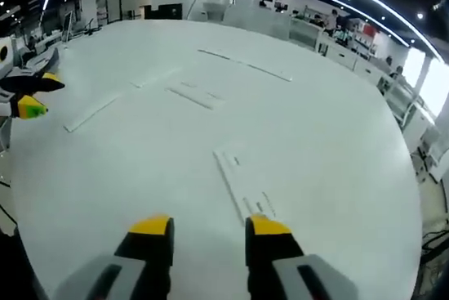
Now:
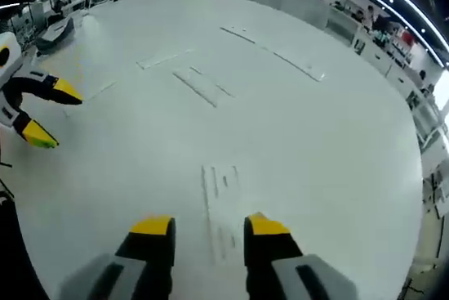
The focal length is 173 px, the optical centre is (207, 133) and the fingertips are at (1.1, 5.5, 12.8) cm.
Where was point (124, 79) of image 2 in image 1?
[121, 98]
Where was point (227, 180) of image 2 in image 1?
[238, 160]
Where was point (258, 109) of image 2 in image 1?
[248, 108]
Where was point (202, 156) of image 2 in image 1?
[211, 145]
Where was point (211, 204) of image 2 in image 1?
[229, 180]
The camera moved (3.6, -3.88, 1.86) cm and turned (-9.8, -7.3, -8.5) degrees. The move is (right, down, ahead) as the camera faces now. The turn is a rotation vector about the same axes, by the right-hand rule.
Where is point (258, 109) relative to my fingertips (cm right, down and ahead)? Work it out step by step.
Match in image 1: (248, 108)
Lens distortion: small
With the camera's turn undone = (248, 108) rotated by (9.8, 7.3, 8.5) degrees = (280, 84)
Parallax in y = 84 - 109 = -25 px
Pixels from centre = 84 - 133 = -49 px
Depth = (focal length · move down - pixels from centre · move ahead) / parallax = (173 · (-3.88) - (-49) · 1.86) / (-25) = (-671.24 - (-91.14)) / (-25) = -580.1 / (-25) = 23.2 cm
Right of the camera ≈ 7.2 cm
Down from the camera ≈ -3.4 cm
Offset = (right, down, depth) - fingertips = (7.2, -3.4, 23.2) - (1.1, 5.5, 12.8) = (6.1, -8.9, 10.4) cm
Would closing now pinch that exact spot? no
